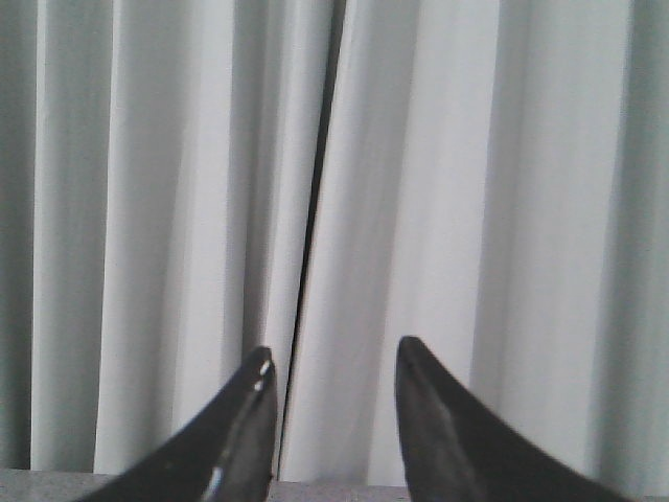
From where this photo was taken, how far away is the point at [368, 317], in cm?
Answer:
69.4 centimetres.
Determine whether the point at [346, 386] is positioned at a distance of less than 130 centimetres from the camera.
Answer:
Yes.
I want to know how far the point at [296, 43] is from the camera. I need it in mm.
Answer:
628 millimetres.
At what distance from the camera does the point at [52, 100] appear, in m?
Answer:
0.637 metres.
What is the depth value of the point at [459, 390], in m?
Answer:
0.089 metres.
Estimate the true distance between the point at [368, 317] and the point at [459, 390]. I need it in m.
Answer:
0.611 metres.
